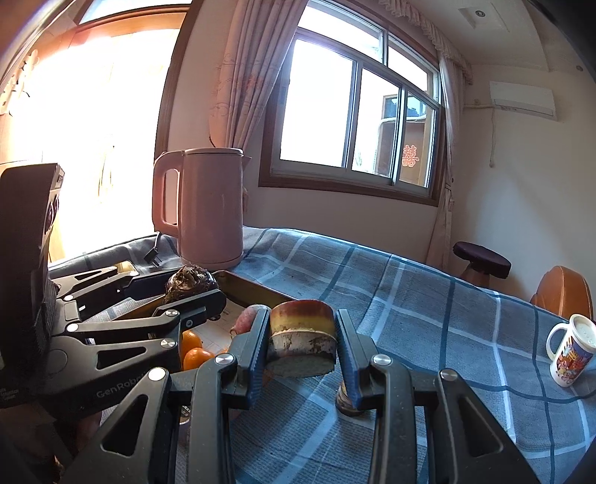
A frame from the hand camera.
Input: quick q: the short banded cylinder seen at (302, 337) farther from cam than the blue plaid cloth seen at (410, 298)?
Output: Nope
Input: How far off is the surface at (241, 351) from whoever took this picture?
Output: Its depth is about 84 mm.
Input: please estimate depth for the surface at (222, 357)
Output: It's roughly 77 mm from the lens.
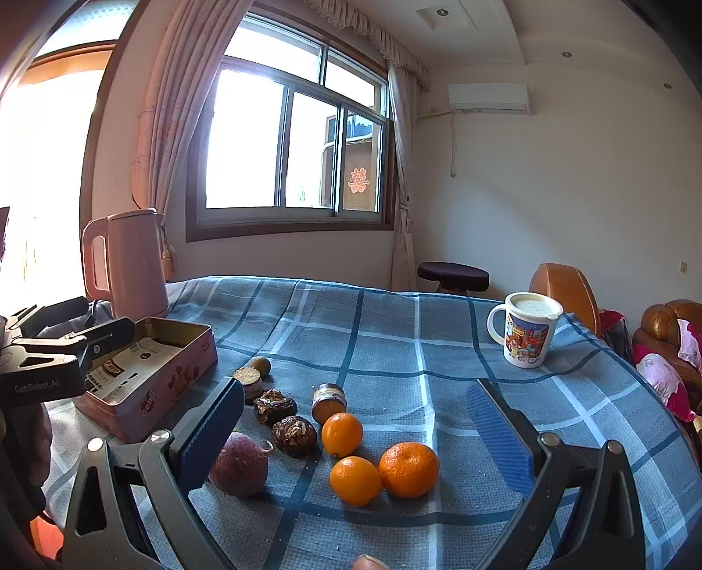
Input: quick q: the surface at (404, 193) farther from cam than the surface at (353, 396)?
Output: Yep
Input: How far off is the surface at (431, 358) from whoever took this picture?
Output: Its depth is about 379 mm.
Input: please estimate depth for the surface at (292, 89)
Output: It's roughly 1308 mm from the lens.
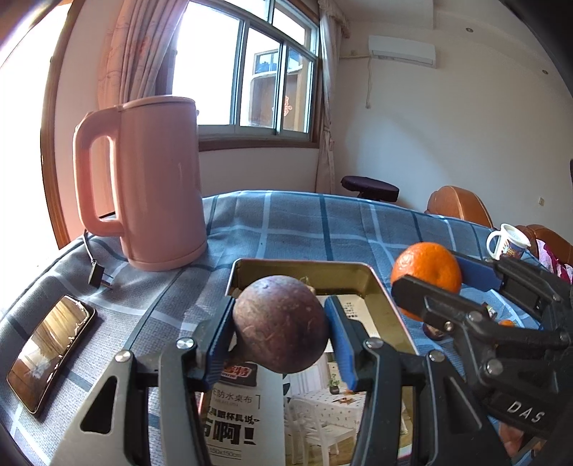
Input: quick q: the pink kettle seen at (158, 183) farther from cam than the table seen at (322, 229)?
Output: Nope
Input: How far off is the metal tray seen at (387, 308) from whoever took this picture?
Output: Its depth is about 181 mm.
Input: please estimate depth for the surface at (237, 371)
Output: It's roughly 154 mm from the lens.
